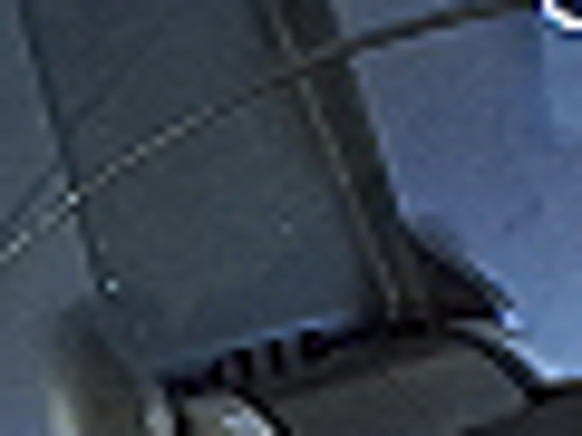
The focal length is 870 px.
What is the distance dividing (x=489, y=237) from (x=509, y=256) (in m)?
0.02

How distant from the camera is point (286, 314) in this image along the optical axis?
50.1 centimetres

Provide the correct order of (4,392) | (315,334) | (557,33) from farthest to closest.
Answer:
1. (557,33)
2. (315,334)
3. (4,392)

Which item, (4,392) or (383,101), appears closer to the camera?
(4,392)

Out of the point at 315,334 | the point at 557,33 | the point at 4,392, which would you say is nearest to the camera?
the point at 4,392

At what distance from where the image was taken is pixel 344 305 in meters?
0.52

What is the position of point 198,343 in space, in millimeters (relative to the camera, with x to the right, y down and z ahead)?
(-49, 68, 467)

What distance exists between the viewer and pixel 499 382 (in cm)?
41.8

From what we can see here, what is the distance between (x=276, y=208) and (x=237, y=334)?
83 mm

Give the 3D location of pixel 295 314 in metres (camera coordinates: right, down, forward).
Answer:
(0.002, 0.055, 0.504)

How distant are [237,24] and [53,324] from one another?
24.5 cm

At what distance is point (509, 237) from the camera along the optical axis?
56.7 centimetres

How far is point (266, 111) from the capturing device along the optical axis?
547mm

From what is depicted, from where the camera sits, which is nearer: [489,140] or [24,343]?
[24,343]

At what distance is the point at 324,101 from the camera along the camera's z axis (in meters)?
0.56

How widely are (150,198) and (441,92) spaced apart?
195 millimetres

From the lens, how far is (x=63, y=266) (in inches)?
16.37

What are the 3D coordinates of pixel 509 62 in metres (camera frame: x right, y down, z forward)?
(0.130, -0.095, 0.604)

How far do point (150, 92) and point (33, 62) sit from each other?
0.09 meters

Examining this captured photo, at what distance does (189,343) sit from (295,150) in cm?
14.5

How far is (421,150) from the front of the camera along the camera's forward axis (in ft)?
1.81

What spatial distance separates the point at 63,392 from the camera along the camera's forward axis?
39.5 centimetres

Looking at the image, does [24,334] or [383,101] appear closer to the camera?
[24,334]
